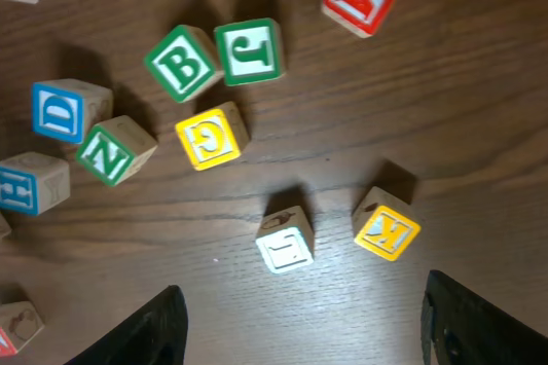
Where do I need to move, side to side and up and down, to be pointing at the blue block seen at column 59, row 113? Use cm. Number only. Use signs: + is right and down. -13.8, -2.8
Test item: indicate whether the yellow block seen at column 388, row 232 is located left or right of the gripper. right
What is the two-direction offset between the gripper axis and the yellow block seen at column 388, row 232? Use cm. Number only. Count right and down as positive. 5.7, 4.1
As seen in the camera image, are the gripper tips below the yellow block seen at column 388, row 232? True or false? True.
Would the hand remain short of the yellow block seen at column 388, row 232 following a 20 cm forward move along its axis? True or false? False.
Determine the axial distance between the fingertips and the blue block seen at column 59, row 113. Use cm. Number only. 11.9
